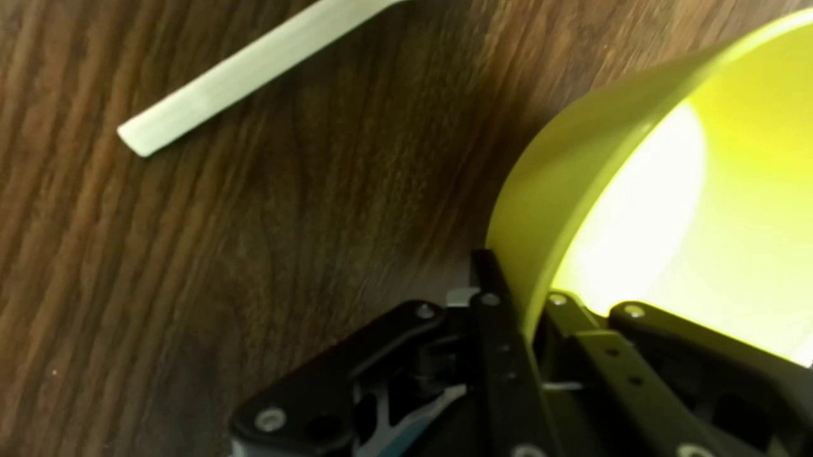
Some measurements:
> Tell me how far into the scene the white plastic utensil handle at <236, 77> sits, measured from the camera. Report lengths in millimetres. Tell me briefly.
138 mm or so.
